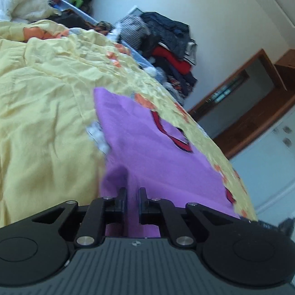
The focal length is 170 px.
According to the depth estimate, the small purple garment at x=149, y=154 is 273 millimeters from the camera.
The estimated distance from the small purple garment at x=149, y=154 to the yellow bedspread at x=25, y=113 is 192 millimeters.
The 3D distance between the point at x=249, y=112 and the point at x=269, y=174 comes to 1926 millimeters.
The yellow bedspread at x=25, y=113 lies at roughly 139 millimeters from the camera.
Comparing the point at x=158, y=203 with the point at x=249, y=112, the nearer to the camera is the point at x=158, y=203.
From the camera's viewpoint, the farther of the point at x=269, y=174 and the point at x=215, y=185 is the point at x=269, y=174.
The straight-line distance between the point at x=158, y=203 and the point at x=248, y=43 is 2985 millimeters.
